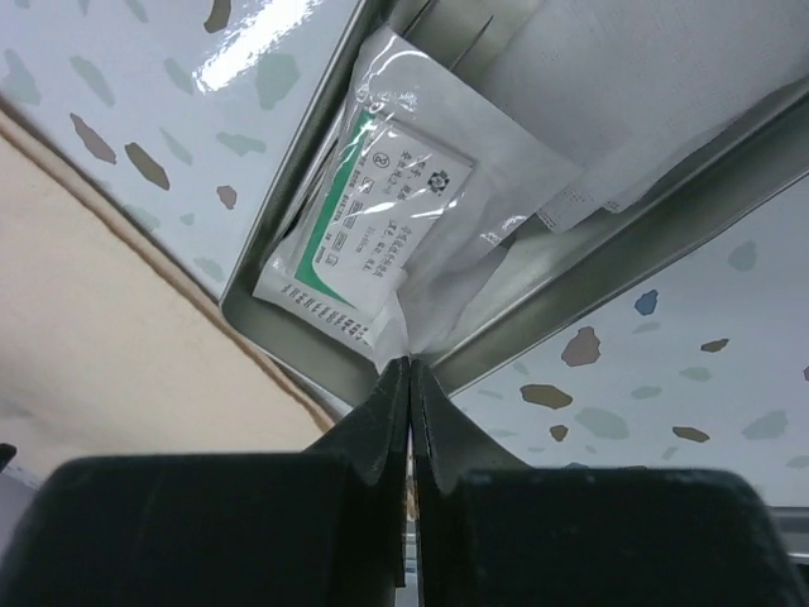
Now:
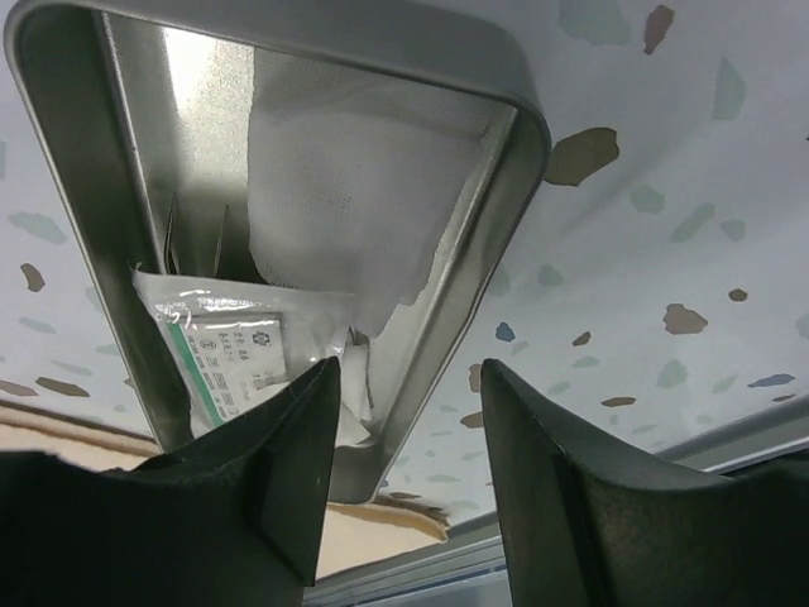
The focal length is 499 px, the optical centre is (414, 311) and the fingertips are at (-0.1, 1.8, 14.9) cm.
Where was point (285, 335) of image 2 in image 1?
[461, 191]
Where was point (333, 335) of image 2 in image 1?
[503, 219]
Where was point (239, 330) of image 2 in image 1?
[425, 160]
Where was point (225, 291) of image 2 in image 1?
[451, 105]
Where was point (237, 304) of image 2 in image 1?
[447, 127]
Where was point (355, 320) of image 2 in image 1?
[549, 206]
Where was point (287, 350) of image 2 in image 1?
[446, 212]
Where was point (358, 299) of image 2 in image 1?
[577, 178]
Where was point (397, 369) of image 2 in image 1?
[504, 301]
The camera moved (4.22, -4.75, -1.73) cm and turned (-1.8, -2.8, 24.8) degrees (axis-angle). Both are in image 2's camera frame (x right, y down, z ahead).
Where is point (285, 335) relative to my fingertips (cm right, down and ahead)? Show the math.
Match in image 1: (461, 191)
Lens distortion: small
Corrected for the turn = (461, 191) rotated by (1.8, 2.8, -24.8) degrees = (427, 160)
Disparity in y = 160 − 335 = -175 px
Pixels from centre = 160 − 311 = -151 px
Depth = (focal length × move down − pixels from centre × move ahead) / disparity = (499 × (-4.75) − (-151) × (-1.73)) / (-175) = (-2370.25 − 261.23) / (-175) = -2631.48 / (-175) = 15.0 cm
Right of the camera = (x − centre x) × depth / focal length = (285 − 414) × 15.0 / 499 = -3.9 cm
Down from the camera = (y − centre y) × depth / focal length = (335 − 311) × 15.0 / 499 = 0.7 cm
From the fingertips = (right, down, depth) − fingertips = (-3.9, 0.7, 15.0) − (-0.1, 1.8, 14.9) = (-3.8, -1.1, 0.1) cm
Between the fingers? maybe
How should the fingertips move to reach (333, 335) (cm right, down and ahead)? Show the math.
Match in image 1: (503, 219)
Lens distortion: small
Corrected for the turn = (503, 219) rotated by (1.8, 2.8, -24.8) degrees = (477, 168)
Disparity in y = 168 − 335 = -167 px
Pixels from centre = 168 − 311 = -143 px
Depth = (focal length × move down − pixels from centre × move ahead) / disparity = (499 × (-4.75) − (-143) × (-1.73)) / (-167) = (-2370.25 − 247.39) / (-167) = -2617.64 / (-167) = 15.7 cm
Right of the camera = (x − centre x) × depth / focal length = (333 − 414) × 15.7 / 499 = -2.5 cm
Down from the camera = (y − centre y) × depth / focal length = (335 − 311) × 15.7 / 499 = 0.8 cm
From the fingertips = (right, down, depth) − fingertips = (-2.5, 0.8, 15.7) − (-0.1, 1.8, 14.9) = (-2.4, -1.0, 0.8) cm
Between the fingers? maybe
